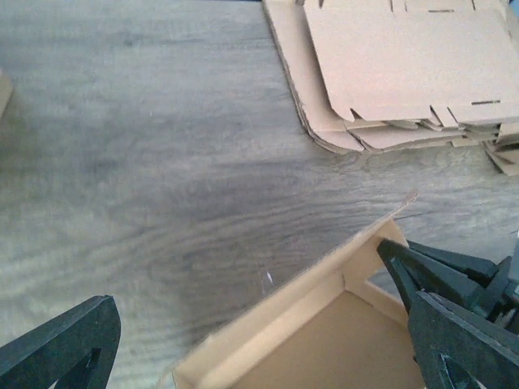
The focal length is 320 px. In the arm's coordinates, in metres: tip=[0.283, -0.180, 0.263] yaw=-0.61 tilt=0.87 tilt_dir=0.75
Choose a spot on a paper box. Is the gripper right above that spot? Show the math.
Paper box: pixel (330, 330)
Where the gripper would land: (206, 328)
Error right in the image: about 0.122 m
Error up in the image: about -0.002 m
Image right, in the arm's axes = (cos(yaw), sin(yaw)) = (cos(-0.61), sin(-0.61)) = (0.820, -0.573)
Image up, in the arm's axes = (-sin(yaw), cos(yaw)) = (0.573, 0.820)
Move = error right * image right + error up * image up = 0.122 * (0.820, -0.573) + (-0.002) * (0.573, 0.820) = (0.099, -0.072) m
New position = tip + move = (0.283, -0.180) + (0.099, -0.072) = (0.382, -0.252) m
Distance to move = sqrt(0.099^2 + (-0.072)^2) = 0.122 m
Lined up (within 0.02 m)? 0.122 >= 0.02, so no
